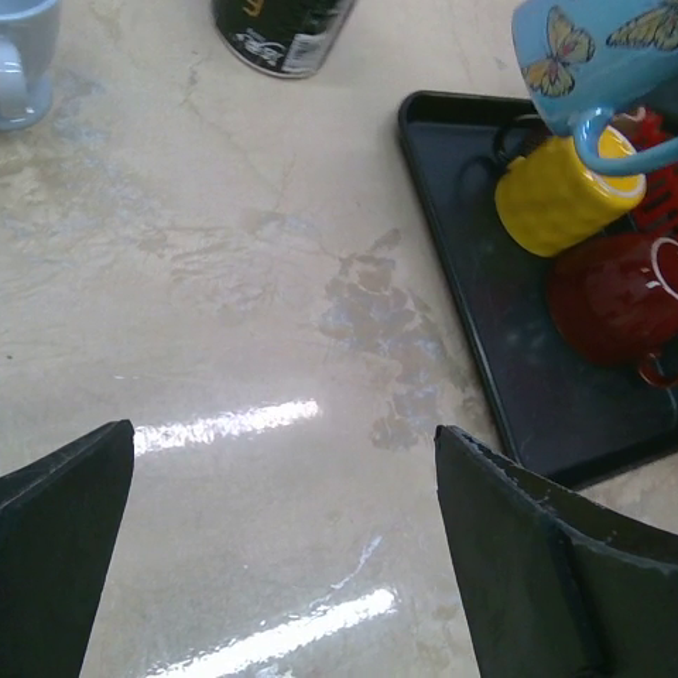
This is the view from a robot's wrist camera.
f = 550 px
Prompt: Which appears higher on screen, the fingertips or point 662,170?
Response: point 662,170

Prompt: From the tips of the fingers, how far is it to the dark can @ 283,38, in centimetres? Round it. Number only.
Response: 35

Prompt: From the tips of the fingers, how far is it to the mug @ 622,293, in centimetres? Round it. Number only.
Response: 38

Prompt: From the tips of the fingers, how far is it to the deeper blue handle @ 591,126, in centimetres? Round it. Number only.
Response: 26

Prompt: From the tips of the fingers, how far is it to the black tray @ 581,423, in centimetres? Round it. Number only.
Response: 38

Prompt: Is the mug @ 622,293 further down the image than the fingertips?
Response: no

